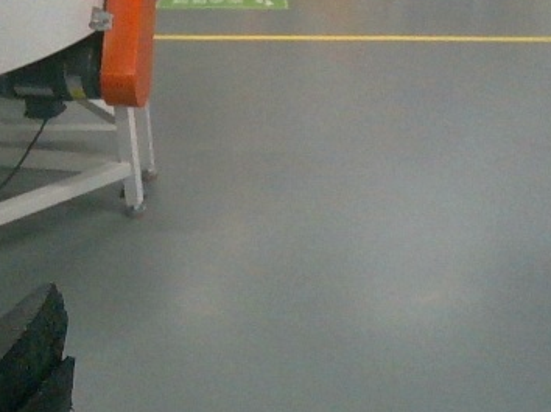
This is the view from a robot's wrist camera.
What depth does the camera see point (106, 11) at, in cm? about 141.1 centimetres
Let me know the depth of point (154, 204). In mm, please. about 1880 millimetres
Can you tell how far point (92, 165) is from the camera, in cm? about 179.0 centimetres
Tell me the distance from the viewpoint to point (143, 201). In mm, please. about 1892 millimetres
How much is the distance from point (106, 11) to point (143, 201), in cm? about 64.6 centimetres
